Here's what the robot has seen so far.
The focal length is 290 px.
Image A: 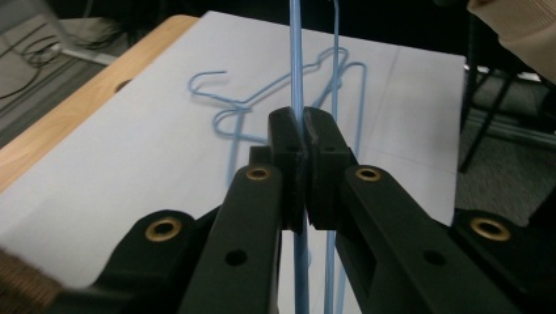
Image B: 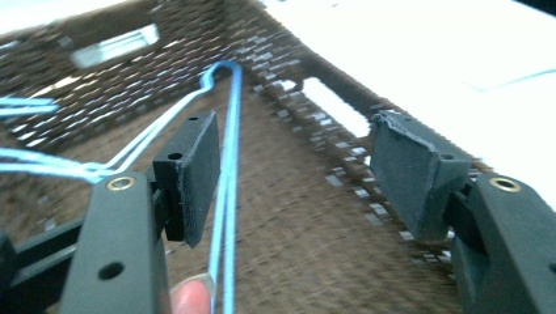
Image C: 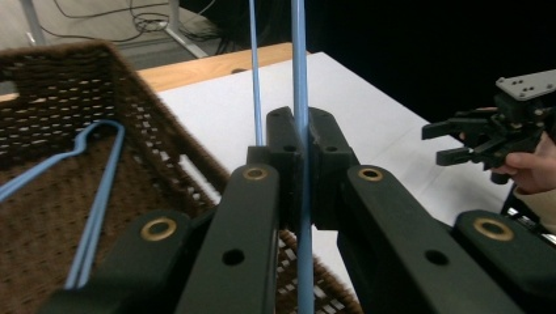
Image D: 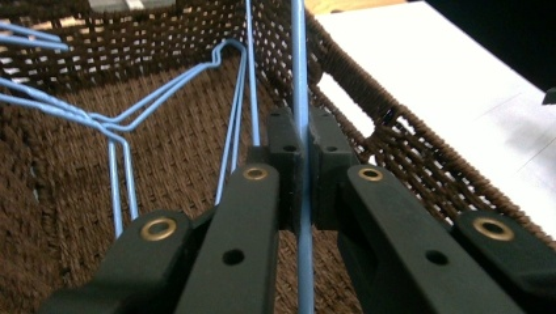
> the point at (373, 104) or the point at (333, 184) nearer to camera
the point at (333, 184)
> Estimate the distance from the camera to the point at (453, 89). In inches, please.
18.9 in
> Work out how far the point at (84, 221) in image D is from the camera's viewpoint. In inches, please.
8.7 in
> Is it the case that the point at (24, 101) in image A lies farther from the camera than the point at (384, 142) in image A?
yep
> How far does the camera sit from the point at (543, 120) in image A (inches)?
49.4 in
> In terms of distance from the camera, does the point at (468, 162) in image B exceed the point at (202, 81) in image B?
nope
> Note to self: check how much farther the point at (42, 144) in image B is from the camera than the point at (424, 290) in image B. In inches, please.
2.6 in
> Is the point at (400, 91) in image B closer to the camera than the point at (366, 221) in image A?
nope
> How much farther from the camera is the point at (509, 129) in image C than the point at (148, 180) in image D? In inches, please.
5.1 in
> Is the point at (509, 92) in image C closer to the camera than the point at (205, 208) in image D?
nope
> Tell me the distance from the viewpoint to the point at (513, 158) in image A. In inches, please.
44.9 in
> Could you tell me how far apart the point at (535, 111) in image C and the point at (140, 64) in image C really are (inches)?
69.1 in
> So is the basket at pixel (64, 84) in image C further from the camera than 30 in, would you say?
nope
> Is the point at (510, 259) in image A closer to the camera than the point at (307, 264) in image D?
yep
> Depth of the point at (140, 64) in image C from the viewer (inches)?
64.1 in
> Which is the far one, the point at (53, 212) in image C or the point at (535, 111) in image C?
the point at (535, 111) in image C
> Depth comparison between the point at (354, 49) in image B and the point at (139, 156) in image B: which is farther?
the point at (354, 49) in image B
